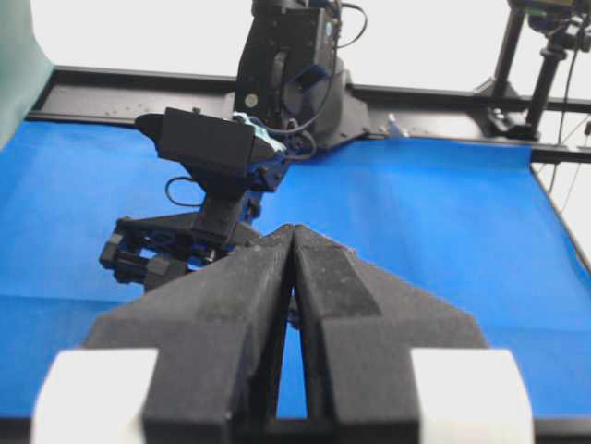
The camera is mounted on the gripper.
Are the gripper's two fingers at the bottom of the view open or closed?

Closed, or very nearly

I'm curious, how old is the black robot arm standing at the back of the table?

I can't tell the arm's age from a photo.

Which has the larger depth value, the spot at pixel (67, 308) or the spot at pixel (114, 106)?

the spot at pixel (114, 106)

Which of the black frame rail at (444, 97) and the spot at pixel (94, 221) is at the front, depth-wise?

the spot at pixel (94, 221)

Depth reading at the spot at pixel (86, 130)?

approx. 74.6 centimeters

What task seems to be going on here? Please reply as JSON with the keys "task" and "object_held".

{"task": "unclear, no object is visibly being handled", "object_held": null}

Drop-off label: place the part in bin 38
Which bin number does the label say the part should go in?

Bin 38

